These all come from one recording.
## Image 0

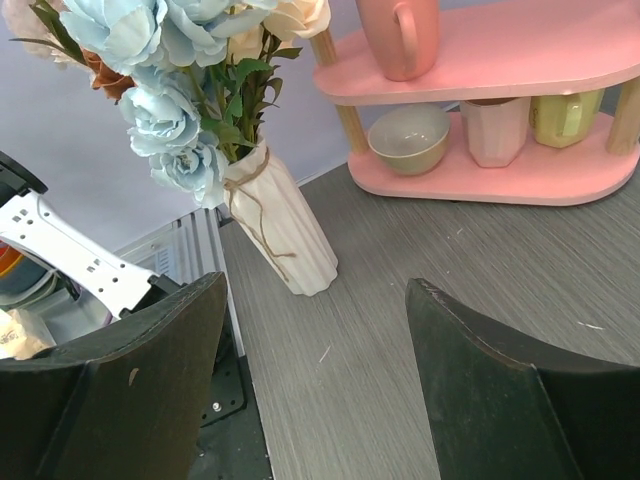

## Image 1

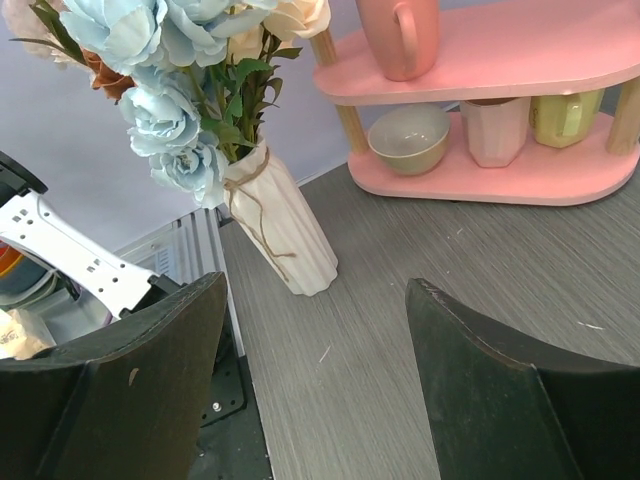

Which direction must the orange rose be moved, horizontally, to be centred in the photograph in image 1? right
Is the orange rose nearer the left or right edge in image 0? left
